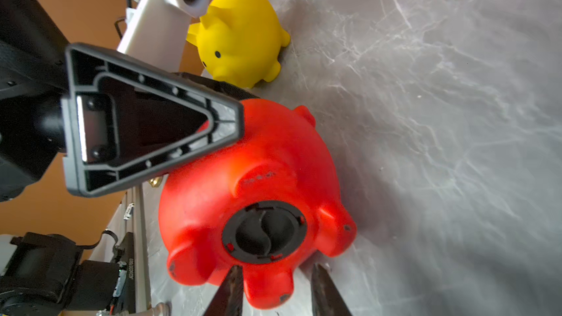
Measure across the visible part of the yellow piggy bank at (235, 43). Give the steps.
Real size: about 10.7 cm
Edges: (203, 65), (277, 16)
Size in the image = sqrt((277 - 203)^2 + (65 - 16)^2) = 89 px
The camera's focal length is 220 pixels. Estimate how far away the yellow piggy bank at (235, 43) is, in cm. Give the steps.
Distance = focal length * real size / size in the image = 220 * 10.7 / 89 = 26.4 cm
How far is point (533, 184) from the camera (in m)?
0.098
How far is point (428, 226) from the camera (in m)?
0.118
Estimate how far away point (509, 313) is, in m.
0.089
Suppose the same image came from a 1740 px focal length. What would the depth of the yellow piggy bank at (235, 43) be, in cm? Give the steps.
Distance = focal length * real size / size in the image = 1740 * 10.7 / 89 = 209.2 cm
